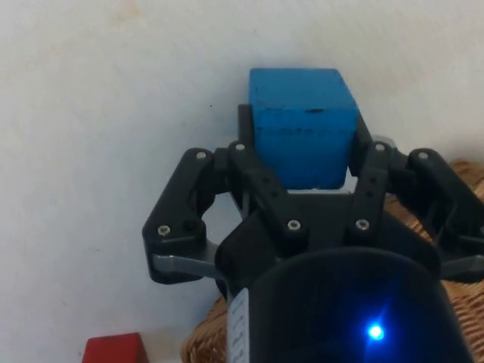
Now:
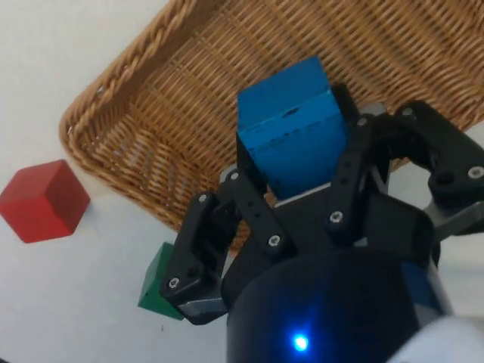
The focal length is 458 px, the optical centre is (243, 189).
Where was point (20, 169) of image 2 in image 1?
[91, 340]
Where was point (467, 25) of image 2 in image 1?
out of view
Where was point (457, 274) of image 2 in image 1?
out of view
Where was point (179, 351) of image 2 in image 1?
out of view
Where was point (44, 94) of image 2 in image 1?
[142, 284]
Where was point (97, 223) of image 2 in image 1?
out of view
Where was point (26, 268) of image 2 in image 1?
out of view
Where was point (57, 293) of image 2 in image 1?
out of view
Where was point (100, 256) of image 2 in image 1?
out of view
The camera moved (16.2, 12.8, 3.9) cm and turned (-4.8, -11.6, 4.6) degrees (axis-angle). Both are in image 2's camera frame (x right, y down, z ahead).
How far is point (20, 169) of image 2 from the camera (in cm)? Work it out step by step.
Same point in image 1: (91, 340)
Lens distortion: small
Corrected for the turn = (91, 340) rotated by (4.8, 11.6, -4.6) degrees = (201, 300)
Shift in x = 201 - 20 = 181 px
Pixels from centre = 201 - 243 = -42 px
Depth = (focal length * move right - pixels from centre * move ahead) / shift = (458 * 16.2 - (-42) * 3.9) / 181 = (7419.6 - (-163.8)) / 181 = 7583.4 / 181 = 41.9 cm
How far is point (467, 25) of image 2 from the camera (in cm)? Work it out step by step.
Same point in image 1: out of view, so can't triangulate
Estimated depth ≈ 31.3 cm
